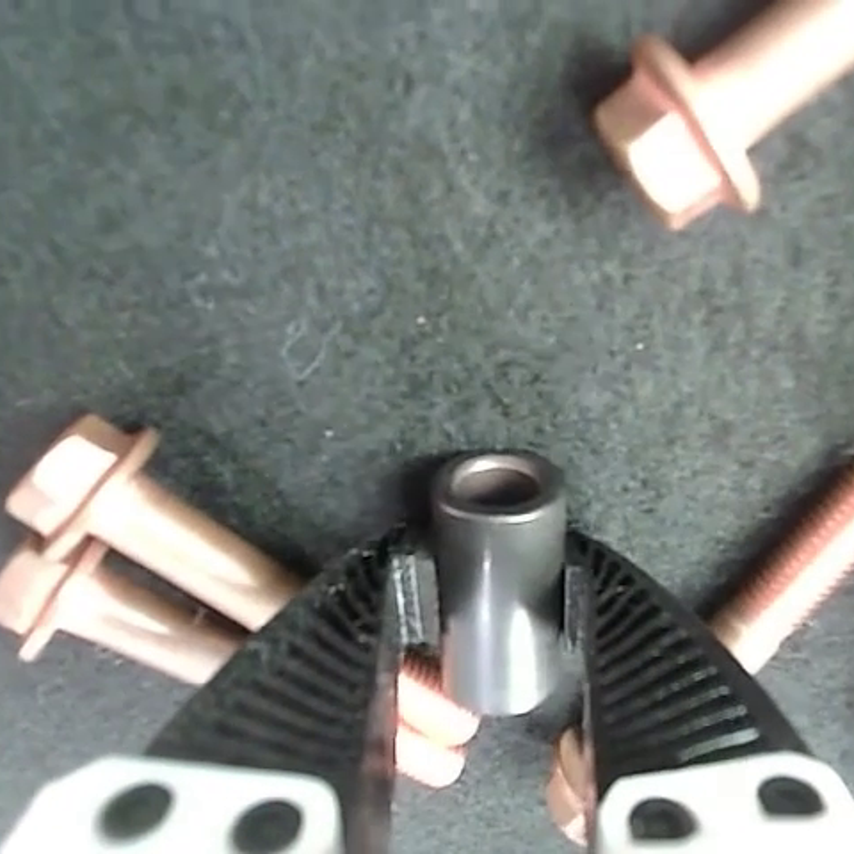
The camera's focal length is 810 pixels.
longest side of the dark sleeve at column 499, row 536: 0.040 m.
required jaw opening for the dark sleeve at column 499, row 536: 0.018 m.
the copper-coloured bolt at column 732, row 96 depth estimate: 0.096 m.
